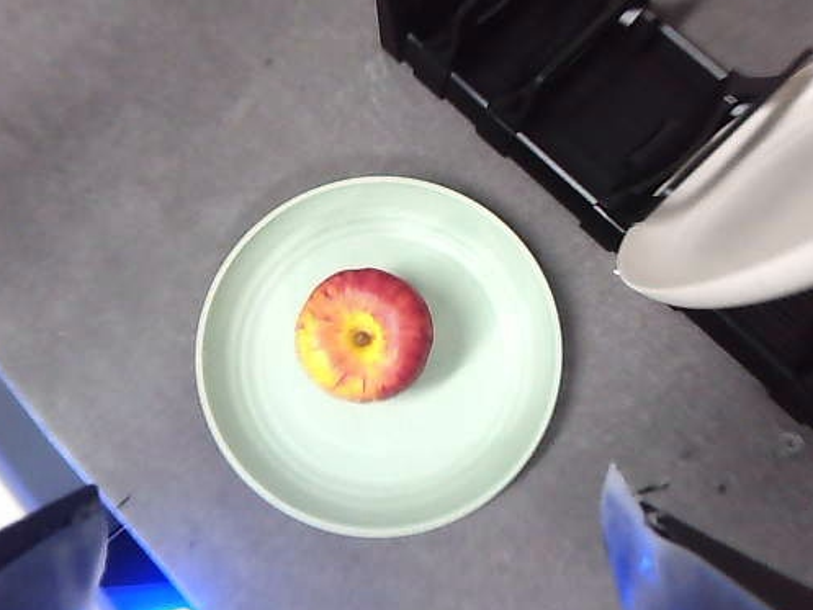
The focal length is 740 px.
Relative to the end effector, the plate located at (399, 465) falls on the right.
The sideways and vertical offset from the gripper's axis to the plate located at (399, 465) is 1 inch to the right and 5 inches down.
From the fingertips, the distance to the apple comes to 9 inches.
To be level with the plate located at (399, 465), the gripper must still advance 10 inches.
